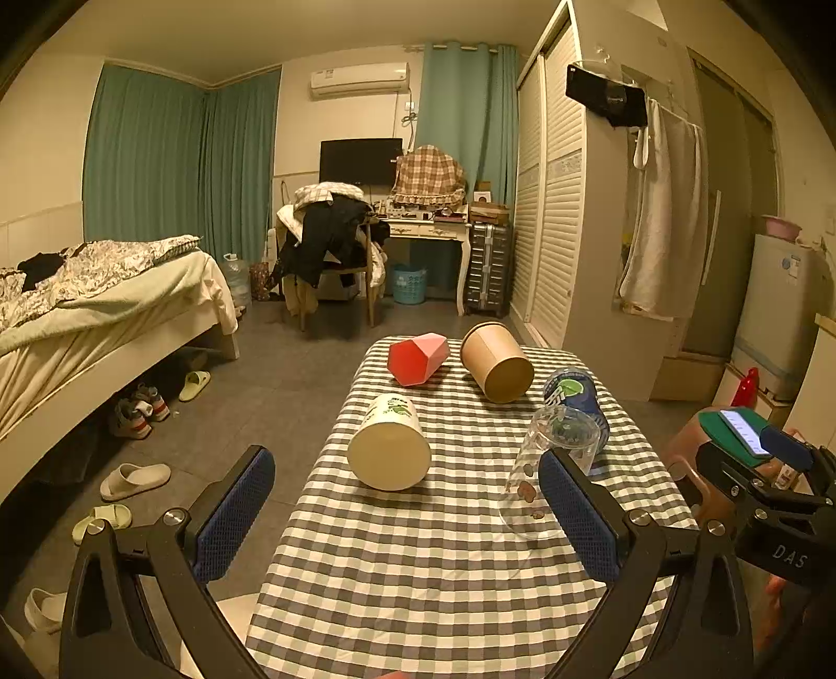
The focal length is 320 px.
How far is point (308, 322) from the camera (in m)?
2.192
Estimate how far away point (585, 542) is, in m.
0.068
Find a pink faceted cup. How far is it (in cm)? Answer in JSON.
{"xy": [418, 358], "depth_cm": 42.8}
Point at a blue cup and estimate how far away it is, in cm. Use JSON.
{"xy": [575, 397], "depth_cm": 31.1}
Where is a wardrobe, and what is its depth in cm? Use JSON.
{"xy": [554, 209], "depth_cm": 154.4}
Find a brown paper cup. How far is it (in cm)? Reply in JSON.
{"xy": [497, 363], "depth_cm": 38.9}
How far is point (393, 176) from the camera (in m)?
2.460
